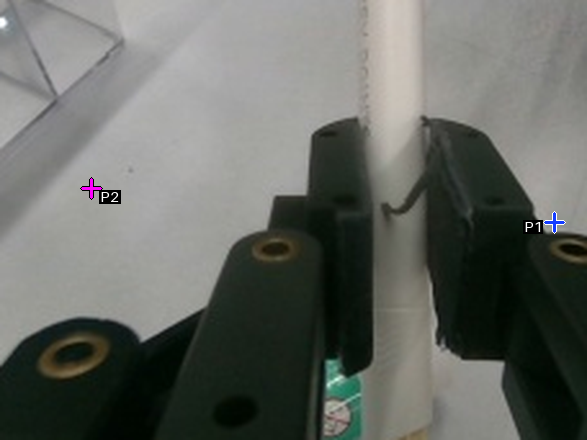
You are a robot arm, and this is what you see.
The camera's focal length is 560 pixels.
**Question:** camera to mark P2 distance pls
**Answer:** 20 cm

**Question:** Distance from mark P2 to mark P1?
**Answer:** 17 cm

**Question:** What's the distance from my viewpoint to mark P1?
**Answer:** 20 cm

